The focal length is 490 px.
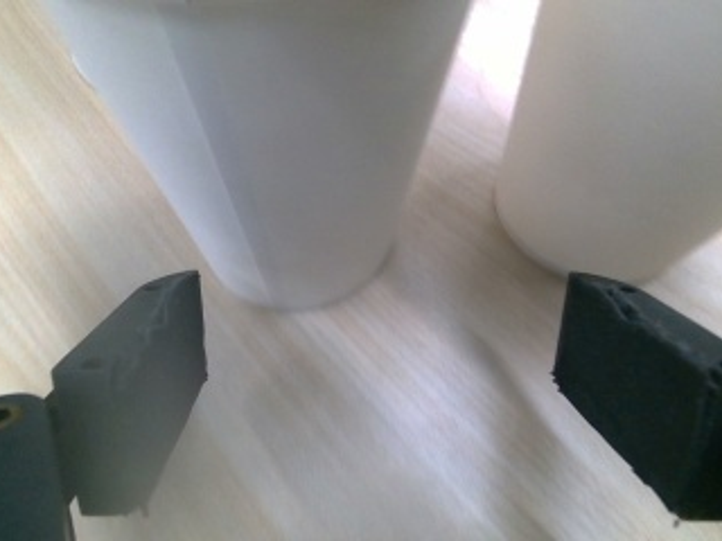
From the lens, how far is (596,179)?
104mm

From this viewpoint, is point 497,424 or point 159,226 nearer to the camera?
point 497,424

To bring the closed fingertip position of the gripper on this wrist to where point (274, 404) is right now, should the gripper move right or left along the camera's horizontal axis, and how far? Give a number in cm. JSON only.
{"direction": "left", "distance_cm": 2.4}

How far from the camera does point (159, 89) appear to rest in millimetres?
63

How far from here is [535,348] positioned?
126 millimetres

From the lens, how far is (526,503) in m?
0.108

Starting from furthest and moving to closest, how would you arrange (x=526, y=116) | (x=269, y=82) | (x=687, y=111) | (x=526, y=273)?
(x=526, y=273) → (x=526, y=116) → (x=687, y=111) → (x=269, y=82)

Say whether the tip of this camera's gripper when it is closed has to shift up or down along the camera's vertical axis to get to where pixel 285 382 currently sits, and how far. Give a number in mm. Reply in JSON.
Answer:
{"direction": "down", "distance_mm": 21}

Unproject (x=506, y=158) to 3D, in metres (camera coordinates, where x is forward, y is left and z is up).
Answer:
(0.134, -0.039, 0.030)

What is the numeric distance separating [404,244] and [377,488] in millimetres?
65

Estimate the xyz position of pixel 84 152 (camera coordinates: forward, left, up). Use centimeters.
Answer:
(15.7, 9.1, 3.9)

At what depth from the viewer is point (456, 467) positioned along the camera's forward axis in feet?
0.365

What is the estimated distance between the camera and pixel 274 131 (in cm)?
6.9

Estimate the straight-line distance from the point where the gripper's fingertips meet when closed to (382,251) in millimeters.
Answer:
19

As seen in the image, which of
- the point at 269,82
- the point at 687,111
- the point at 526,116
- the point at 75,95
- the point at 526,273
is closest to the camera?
the point at 269,82

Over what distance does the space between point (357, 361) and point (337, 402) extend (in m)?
0.011

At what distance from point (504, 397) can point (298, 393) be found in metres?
0.049

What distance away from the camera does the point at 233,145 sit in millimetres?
71

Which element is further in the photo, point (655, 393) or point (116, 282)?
point (116, 282)

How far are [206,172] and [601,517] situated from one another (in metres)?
0.107

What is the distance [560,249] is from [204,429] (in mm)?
98

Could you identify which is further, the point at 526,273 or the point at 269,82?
the point at 526,273

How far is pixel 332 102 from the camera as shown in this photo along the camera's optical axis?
0.067 meters

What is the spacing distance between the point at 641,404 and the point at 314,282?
0.069 metres

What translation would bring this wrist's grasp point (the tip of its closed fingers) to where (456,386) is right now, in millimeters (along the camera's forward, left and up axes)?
(8, -20, -22)

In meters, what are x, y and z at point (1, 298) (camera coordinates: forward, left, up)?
(0.126, 0.096, -0.008)

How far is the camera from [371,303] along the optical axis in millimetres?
131
